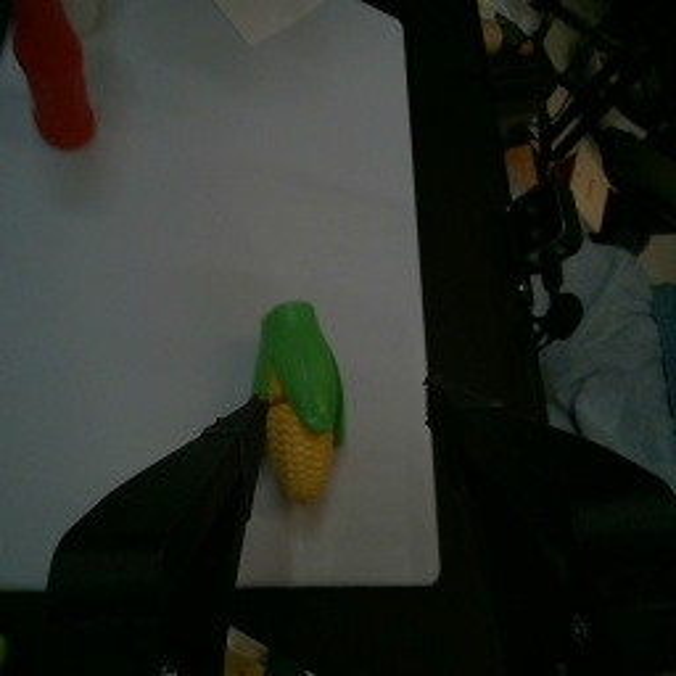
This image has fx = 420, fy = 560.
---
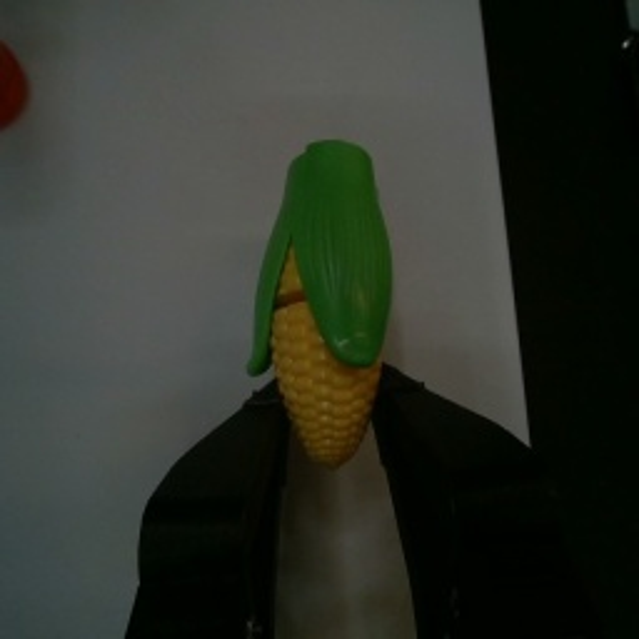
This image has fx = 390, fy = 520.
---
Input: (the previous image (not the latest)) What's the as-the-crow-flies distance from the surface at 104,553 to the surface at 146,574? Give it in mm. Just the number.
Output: 8
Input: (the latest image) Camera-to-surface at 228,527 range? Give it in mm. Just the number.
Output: 70
